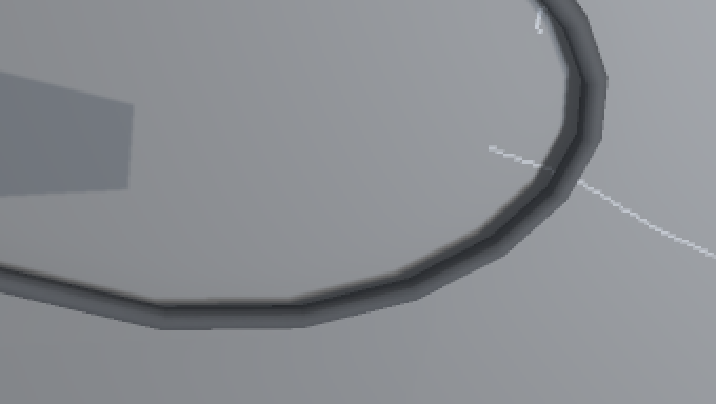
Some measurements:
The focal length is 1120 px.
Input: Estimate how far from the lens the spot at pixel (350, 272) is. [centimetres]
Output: Roughly 17.8 centimetres from the viewpoint.
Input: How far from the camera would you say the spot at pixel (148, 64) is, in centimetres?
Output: Somewhere near 15.2 centimetres.
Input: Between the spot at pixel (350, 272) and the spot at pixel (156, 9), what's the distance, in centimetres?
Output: Close to 5.4 centimetres.
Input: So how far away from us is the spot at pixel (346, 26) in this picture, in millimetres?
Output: I'd estimate 154 millimetres.
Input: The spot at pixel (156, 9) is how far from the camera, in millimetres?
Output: Maybe 148 millimetres.
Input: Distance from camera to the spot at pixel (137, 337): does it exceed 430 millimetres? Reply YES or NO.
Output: NO.
